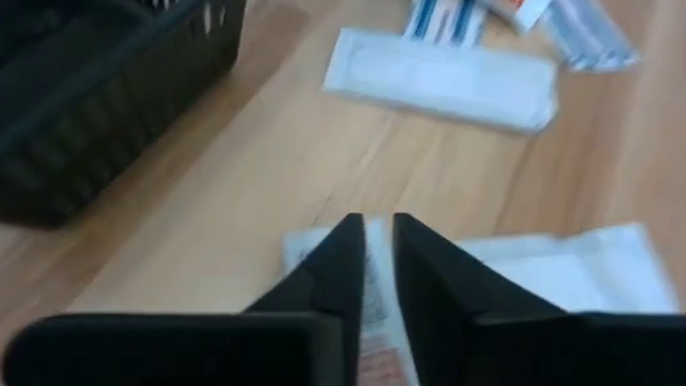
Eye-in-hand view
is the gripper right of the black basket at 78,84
Yes.

